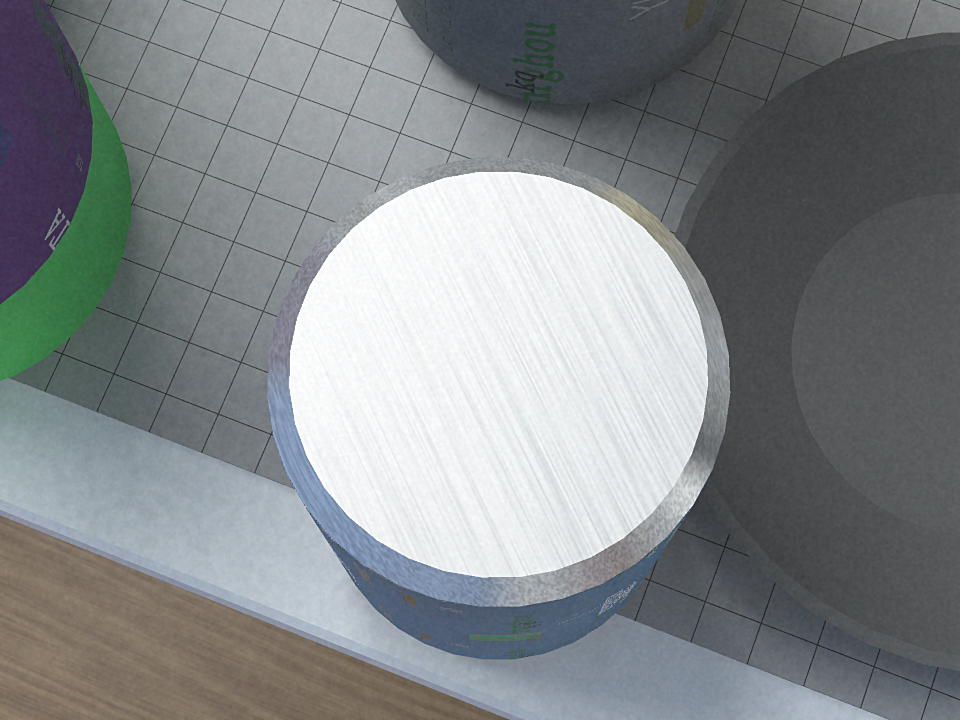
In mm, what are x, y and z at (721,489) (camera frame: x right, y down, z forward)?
(50, 27, 356)

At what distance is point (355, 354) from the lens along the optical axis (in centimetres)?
27.3

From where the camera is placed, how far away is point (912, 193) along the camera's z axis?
0.390 meters

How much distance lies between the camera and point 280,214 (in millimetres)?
395

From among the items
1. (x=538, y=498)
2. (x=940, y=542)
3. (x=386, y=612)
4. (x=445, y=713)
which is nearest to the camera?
(x=538, y=498)

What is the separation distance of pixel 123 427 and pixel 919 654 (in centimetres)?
17.7

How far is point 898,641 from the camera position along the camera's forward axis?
0.348 metres

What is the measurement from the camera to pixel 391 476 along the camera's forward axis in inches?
10.55

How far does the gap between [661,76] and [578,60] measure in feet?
0.096

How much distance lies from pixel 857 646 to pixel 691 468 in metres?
0.120

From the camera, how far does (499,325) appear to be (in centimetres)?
27.4

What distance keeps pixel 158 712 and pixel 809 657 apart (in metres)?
0.888

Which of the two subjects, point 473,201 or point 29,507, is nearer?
point 473,201

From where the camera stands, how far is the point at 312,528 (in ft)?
1.241

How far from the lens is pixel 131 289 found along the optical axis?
1.282ft

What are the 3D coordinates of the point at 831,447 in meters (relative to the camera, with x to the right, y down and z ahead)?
(0.077, 0.019, 0.376)

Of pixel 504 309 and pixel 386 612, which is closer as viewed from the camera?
pixel 504 309
